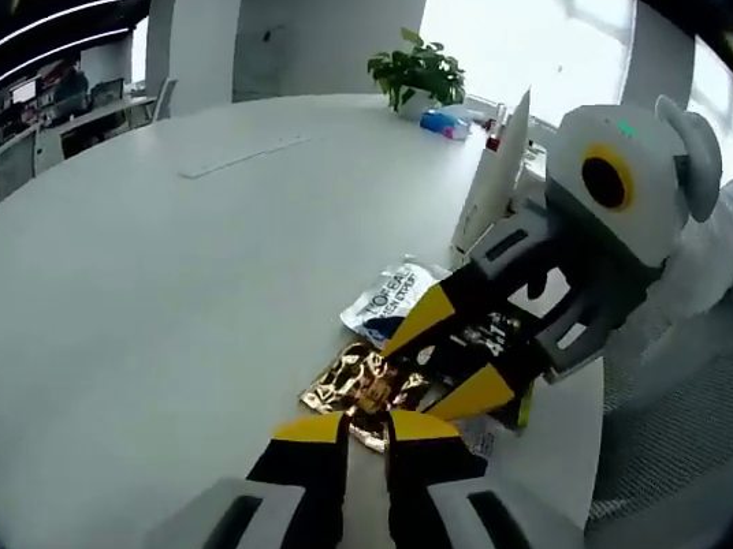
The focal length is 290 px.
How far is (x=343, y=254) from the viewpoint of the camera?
27.4cm

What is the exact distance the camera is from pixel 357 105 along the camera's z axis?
1041 millimetres

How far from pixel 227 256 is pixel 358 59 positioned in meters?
2.838

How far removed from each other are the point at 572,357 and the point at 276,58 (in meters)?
3.621

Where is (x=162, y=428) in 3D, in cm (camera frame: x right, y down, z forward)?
(-12.2, 9.2, 12.3)

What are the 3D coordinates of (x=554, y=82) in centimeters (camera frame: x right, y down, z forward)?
(152.6, -155.4, 157.5)

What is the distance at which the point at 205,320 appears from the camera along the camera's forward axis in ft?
0.622

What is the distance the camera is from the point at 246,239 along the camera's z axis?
268 mm

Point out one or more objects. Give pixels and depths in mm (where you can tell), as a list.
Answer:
- bright window (518, 21)
- flat pale strip (245, 156): 439 mm
- green potted plant (417, 68): 808 mm
- white sachet (387, 299): 232 mm
- white table (164, 295): 197 mm
- tall white bottle (491, 176): 204 mm

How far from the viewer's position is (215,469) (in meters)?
0.115

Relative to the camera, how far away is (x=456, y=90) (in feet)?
2.870

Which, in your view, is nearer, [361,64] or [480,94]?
[480,94]

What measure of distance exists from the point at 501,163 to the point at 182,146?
0.579 metres

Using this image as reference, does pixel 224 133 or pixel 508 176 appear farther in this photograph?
pixel 224 133

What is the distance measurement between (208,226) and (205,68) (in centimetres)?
288.4

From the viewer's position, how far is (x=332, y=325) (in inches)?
8.22

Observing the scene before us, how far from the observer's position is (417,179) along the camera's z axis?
459mm

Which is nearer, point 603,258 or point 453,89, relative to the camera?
point 603,258
